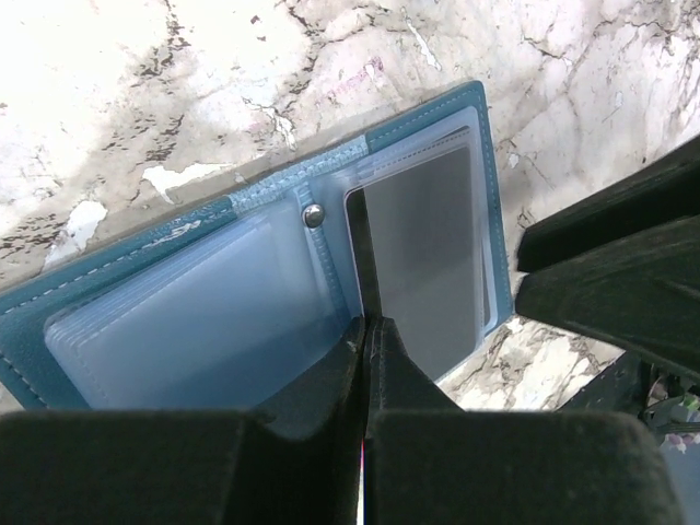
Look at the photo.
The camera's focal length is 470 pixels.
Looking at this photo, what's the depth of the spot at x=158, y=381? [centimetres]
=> Depth: 11.9 cm.
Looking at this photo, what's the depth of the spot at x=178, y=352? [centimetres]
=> Depth: 12.0 cm.
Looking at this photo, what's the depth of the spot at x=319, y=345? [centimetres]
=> Depth: 14.3 cm.
